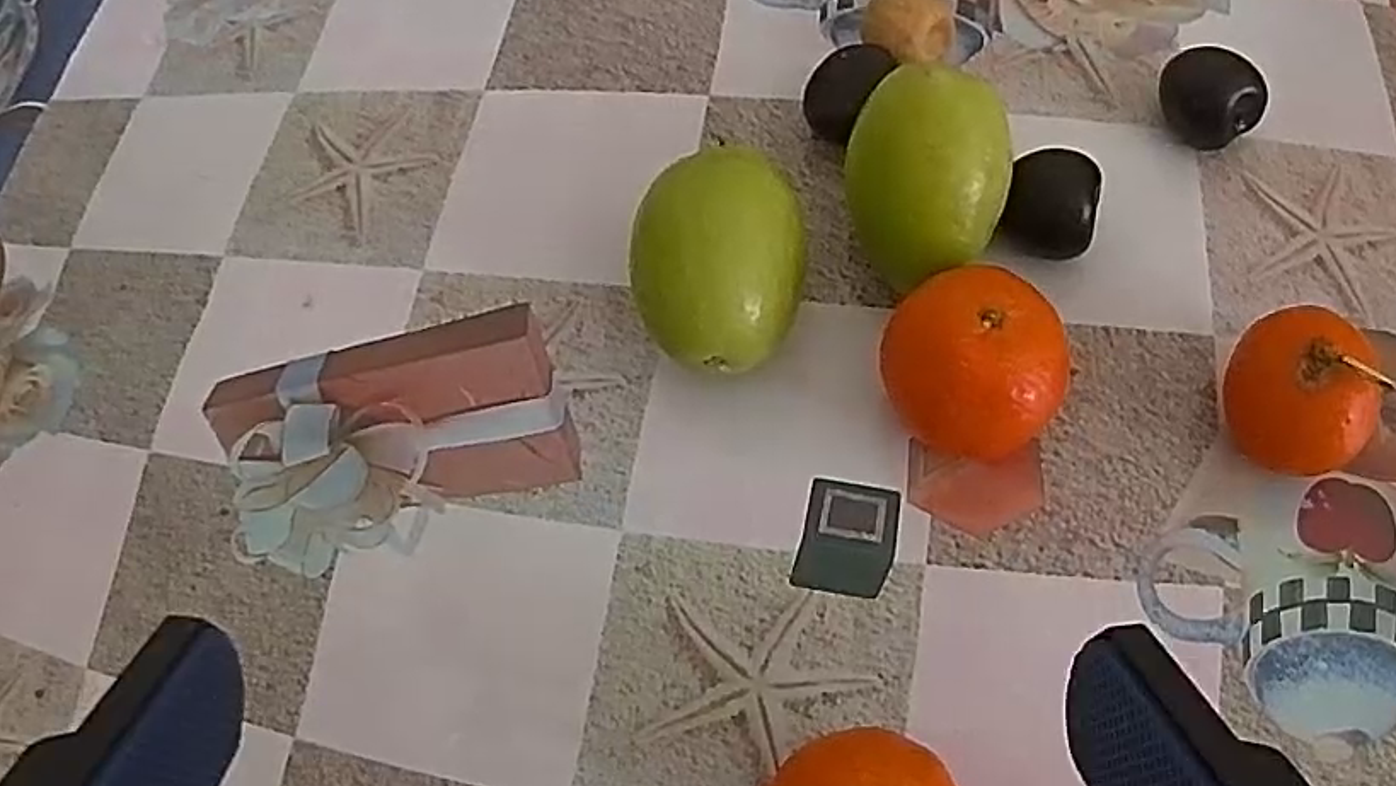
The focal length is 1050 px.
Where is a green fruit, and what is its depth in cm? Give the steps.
Location: (716, 251)
Edge pixels: (716, 145), (716, 370)
Apparent size = 370 − 145 = 225 px
Real size ≈ 5.0 cm
Depth = focal length × real size ÷ apparent size = 1050 × 5.0 ÷ 225 = 23.3 cm
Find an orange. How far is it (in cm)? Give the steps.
Location: (972, 343)
Edge pixels: (922, 281), (1028, 440)
Apparent size = √((1028 − 922)² + (440 − 281)²) = 191 px
Real size ≈ 3.9 cm
Depth = focal length × real size ÷ apparent size = 1050 × 3.9 ÷ 191 = 21.4 cm
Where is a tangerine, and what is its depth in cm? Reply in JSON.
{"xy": [1304, 389], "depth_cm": 18.3}
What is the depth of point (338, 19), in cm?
32.5
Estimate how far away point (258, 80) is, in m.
0.32
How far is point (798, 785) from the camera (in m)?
0.17
